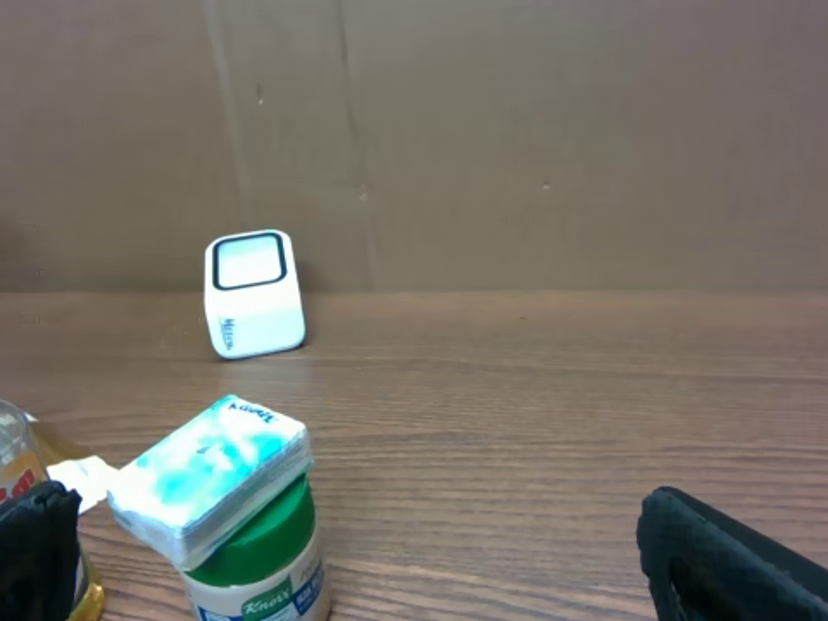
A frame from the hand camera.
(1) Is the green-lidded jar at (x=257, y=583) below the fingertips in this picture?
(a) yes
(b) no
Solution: a
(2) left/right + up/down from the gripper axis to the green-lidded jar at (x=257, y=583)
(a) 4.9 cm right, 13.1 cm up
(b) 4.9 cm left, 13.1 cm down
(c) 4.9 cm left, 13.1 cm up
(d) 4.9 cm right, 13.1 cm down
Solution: b
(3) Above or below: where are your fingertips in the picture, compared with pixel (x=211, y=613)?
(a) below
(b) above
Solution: b
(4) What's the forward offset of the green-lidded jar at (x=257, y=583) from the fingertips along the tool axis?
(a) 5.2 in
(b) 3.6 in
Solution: b
